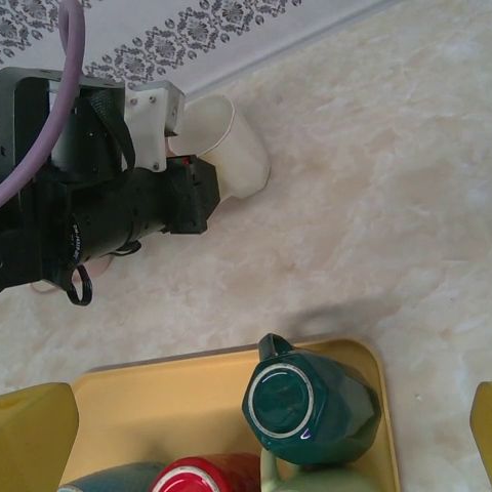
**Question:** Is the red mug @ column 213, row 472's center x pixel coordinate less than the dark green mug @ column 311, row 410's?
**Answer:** yes

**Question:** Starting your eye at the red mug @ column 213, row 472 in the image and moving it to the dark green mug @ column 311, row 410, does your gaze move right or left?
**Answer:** right

